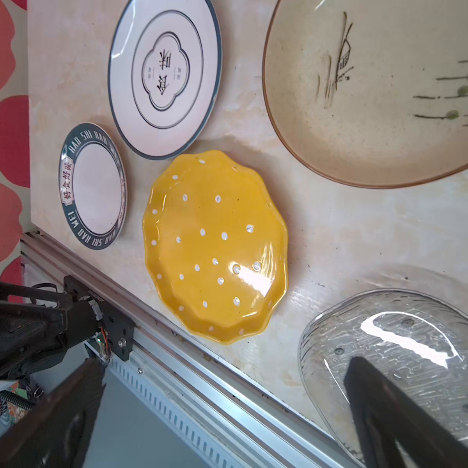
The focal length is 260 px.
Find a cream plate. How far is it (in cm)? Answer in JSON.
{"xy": [402, 88], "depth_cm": 18.7}
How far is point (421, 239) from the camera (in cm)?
19.7
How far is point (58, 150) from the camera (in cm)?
47.6
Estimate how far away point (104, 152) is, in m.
0.393
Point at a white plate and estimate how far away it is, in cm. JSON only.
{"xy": [165, 51], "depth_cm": 30.3}
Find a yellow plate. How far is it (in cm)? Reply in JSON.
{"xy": [215, 228], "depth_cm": 29.4}
